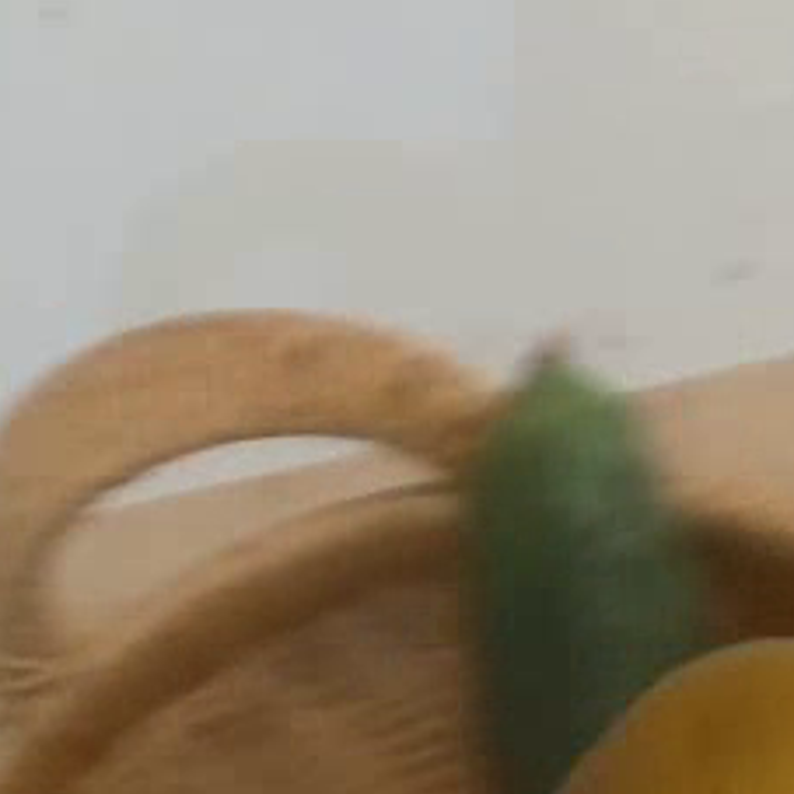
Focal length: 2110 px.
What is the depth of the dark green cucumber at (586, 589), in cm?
32.5
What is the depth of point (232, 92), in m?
0.510
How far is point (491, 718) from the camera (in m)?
0.332
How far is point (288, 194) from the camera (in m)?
0.497
